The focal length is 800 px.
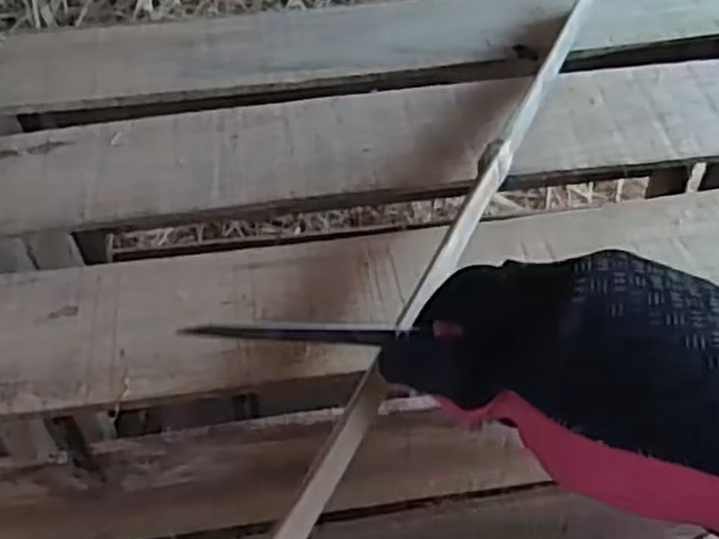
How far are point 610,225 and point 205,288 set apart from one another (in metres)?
0.225

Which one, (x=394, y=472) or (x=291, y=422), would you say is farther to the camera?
(x=394, y=472)

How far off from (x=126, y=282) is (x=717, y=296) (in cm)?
28.9

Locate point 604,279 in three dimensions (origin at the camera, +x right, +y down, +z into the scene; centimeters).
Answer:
(7.9, 0.3, 25.7)

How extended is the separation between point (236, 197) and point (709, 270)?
10.40 inches

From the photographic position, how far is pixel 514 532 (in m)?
0.517

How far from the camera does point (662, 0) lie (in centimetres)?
59.7

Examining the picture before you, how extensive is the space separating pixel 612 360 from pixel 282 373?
7.21 inches

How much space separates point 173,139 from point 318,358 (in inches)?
7.56

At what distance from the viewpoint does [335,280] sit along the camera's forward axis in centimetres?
42.6

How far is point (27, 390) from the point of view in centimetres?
38.0

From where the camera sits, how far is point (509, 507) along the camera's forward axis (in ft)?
1.584

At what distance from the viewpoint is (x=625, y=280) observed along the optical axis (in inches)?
10.19

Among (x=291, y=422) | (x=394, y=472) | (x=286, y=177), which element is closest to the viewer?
(x=291, y=422)

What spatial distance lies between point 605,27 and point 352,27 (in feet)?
0.596

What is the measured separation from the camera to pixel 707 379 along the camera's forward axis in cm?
23.6

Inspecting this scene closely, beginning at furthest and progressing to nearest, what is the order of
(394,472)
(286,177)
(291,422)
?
1. (286,177)
2. (394,472)
3. (291,422)

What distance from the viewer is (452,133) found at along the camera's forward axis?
49.4cm

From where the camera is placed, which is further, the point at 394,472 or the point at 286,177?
the point at 286,177

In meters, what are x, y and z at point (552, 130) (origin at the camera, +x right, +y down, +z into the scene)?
(0.120, -0.086, 0.498)

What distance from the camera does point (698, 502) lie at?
23.5 cm

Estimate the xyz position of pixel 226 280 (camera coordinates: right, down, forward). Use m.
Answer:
(-0.070, 0.006, 0.425)
